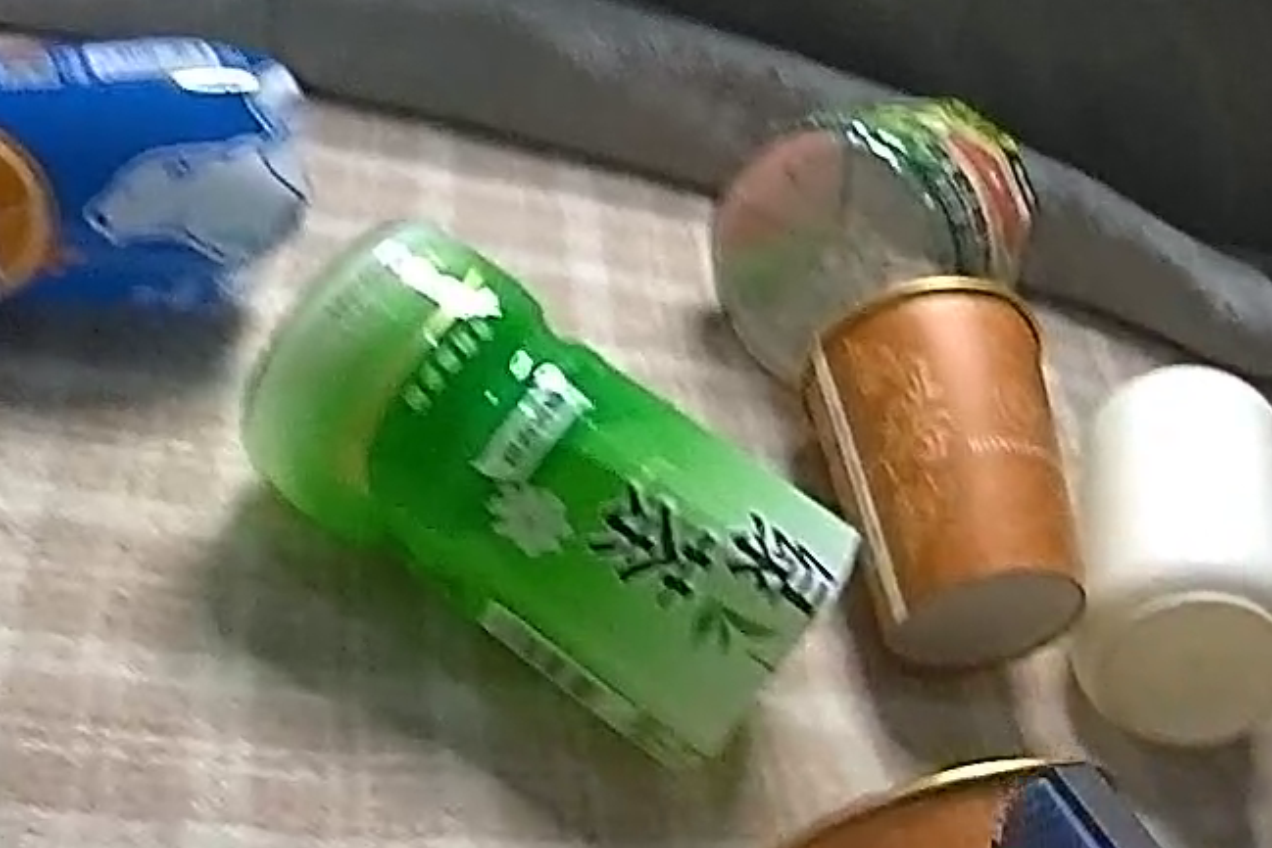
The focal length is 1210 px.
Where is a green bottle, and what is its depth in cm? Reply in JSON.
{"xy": [418, 408], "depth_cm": 22.6}
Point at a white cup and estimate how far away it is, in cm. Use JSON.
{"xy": [1190, 639], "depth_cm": 27.3}
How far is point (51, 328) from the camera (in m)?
0.28
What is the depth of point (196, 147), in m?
0.26
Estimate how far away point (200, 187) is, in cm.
25.9
